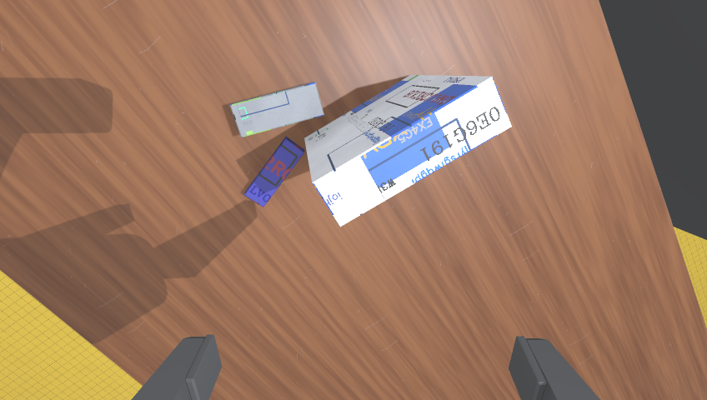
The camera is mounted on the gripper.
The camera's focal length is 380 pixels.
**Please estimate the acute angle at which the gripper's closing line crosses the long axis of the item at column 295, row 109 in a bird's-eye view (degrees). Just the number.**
13

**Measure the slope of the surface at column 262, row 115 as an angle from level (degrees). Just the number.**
0

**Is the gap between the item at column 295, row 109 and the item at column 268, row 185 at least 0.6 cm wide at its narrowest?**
yes

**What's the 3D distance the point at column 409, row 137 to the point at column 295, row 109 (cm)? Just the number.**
12.9

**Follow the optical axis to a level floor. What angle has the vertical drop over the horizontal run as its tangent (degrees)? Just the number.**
69

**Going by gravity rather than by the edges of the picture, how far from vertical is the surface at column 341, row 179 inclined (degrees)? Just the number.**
90

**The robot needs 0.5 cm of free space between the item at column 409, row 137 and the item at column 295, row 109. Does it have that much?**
yes

